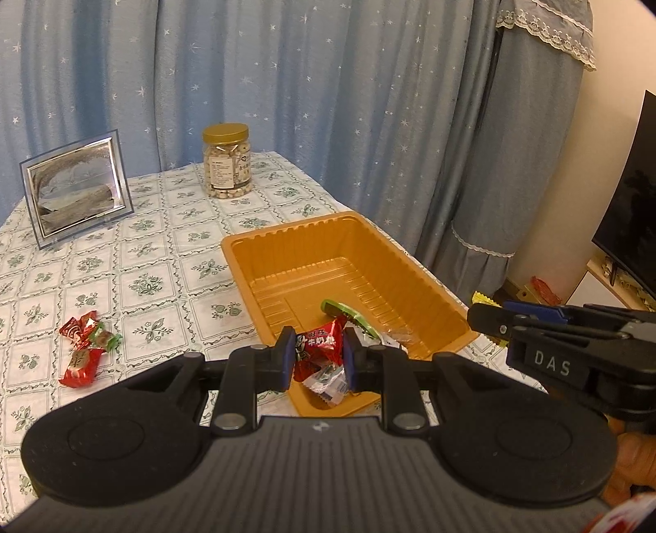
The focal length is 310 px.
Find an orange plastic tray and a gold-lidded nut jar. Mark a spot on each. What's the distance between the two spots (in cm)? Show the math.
Orange plastic tray: pixel (288, 267), depth ≈ 44.0 cm
Gold-lidded nut jar: pixel (226, 150), depth ≈ 54.4 cm
Difference in the image plane ≈ 25.7 cm
Depth difference = 54.4 - 44.0 = 10.4 cm
Total distance = sqrt(difference in the image plane^2 + depth difference^2) = sqrt(25.7^2 + 10.4^2) = 27.7 cm
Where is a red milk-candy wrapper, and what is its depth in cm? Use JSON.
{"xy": [80, 372], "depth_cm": 23.6}
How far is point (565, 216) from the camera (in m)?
1.121
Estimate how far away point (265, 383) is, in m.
0.095
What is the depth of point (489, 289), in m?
1.366
